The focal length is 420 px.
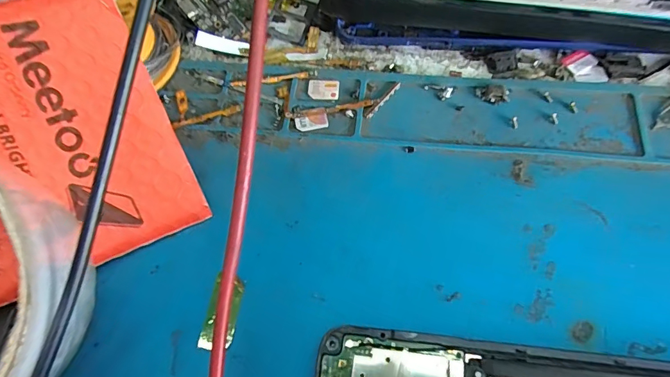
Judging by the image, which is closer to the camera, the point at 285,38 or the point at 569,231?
the point at 569,231

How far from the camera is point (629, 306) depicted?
0.130 meters

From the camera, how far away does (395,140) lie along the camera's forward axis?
159 mm

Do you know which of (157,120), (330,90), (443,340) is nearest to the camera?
(443,340)

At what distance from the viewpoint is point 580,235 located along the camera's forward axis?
0.139 m

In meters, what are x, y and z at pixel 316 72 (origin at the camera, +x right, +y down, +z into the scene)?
(-0.008, -0.047, 0.172)

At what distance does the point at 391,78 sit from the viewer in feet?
0.562

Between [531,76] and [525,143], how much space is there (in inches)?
1.26

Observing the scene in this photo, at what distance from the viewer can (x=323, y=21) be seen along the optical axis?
18.3 cm

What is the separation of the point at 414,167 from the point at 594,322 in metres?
0.074

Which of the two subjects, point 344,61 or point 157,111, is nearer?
point 157,111

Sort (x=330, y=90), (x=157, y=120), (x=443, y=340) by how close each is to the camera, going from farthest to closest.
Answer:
(x=330, y=90) → (x=157, y=120) → (x=443, y=340)

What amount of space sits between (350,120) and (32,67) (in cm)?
10.7

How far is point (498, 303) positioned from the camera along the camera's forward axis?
13.2 cm

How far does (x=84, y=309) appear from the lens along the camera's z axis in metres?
0.127

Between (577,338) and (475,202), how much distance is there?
0.051m

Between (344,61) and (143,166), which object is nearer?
(143,166)

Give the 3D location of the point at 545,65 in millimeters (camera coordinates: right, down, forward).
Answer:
(85, -50, 170)

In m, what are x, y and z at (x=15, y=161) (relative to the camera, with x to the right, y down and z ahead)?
(-0.101, -0.008, 0.134)

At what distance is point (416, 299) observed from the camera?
0.442 feet

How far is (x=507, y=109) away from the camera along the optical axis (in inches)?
6.34

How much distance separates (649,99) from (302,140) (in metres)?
0.132

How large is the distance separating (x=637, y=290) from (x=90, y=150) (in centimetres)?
18.1
